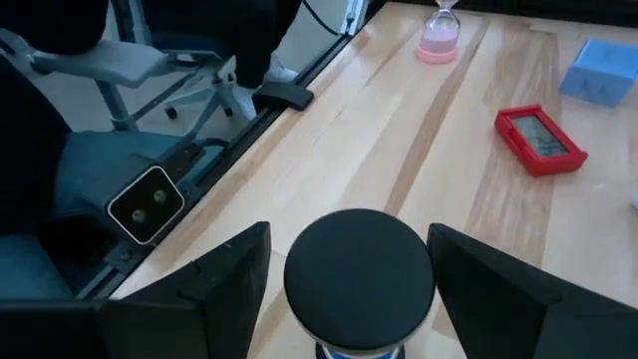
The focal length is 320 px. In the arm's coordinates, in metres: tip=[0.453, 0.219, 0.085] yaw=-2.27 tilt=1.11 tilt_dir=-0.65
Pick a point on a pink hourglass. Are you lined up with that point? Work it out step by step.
Pink hourglass: pixel (440, 32)
Spot straight below the gripper: (350, 235)
Error right in the picture ≈ 0.107 m
Error up in the picture ≈ 0.277 m
Picture right, in the arm's axes = (cos(yaw), sin(yaw)) = (cos(-2.27), sin(-2.27)) = (-0.644, -0.765)
Picture up, in the arm's axes = (-sin(yaw), cos(yaw)) = (0.765, -0.644)
Move = error right × picture right + error up × picture up = 0.107 × (-0.644, -0.765) + 0.277 × (0.765, -0.644) = (0.143, -0.260) m
Target = tip + move = (0.453, 0.219) + (0.143, -0.260) = (0.596, -0.041) m
Length of the move = √(0.143² + (-0.260)²) = 0.297 m
Lined up (within 0.02 m)? 0.297 ≥ 0.02, so no
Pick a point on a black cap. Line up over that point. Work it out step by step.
Black cap: pixel (360, 281)
Spot straight below the gripper: (350, 235)
Error right in the picture ≈ 0.003 m
Error up in the picture ≈ -0.020 m
Picture right, in the arm's axes = (cos(yaw), sin(yaw)) = (cos(-2.27), sin(-2.27)) = (-0.644, -0.765)
Picture up, in the arm's axes = (-sin(yaw), cos(yaw)) = (0.765, -0.644)
Move = error right × picture right + error up × picture up = 0.003 × (-0.644, -0.765) + (-0.020) × (0.765, -0.644) = (-0.017, 0.011) m
Target = tip + move = (0.453, 0.219) + (-0.017, 0.011) = (0.436, 0.230) m
Length of the move = √((-0.017)² + 0.011²) = 0.02025 m
Lined up already (within 0.02 m)? 0.02025 ≥ 0.02, so no
